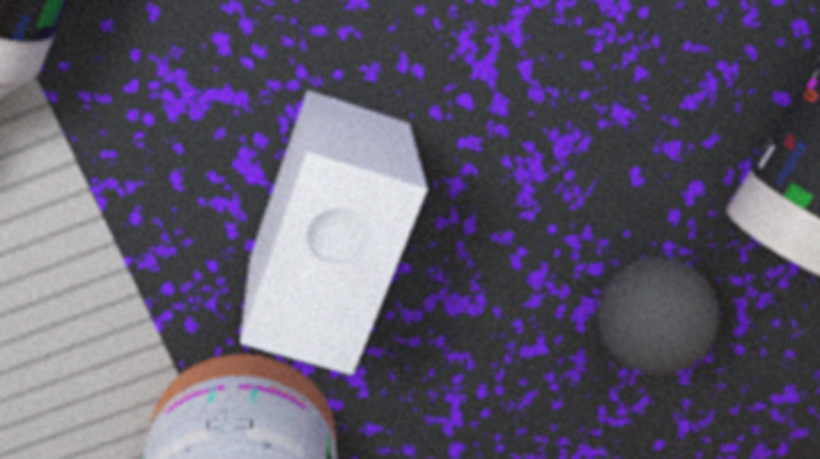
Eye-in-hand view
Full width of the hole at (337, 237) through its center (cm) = 2 cm
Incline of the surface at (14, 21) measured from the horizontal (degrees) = 47°
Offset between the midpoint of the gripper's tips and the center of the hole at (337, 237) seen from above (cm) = 2 cm
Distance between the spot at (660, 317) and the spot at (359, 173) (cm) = 12 cm
